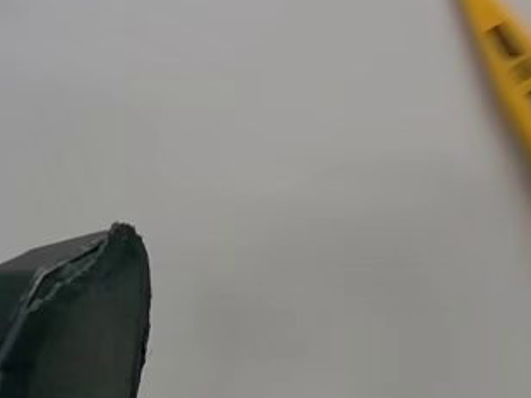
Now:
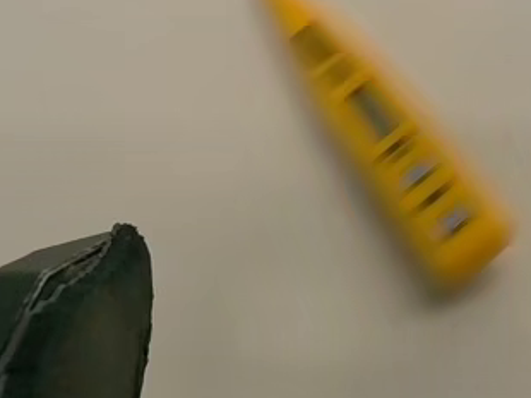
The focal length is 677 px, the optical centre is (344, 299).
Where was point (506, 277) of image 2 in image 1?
out of view
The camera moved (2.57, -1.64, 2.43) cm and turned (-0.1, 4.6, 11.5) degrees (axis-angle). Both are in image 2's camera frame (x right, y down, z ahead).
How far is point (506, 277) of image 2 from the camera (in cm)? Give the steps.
In image 1: out of view, so can't triangulate
Depth by eye: about 14.5 cm
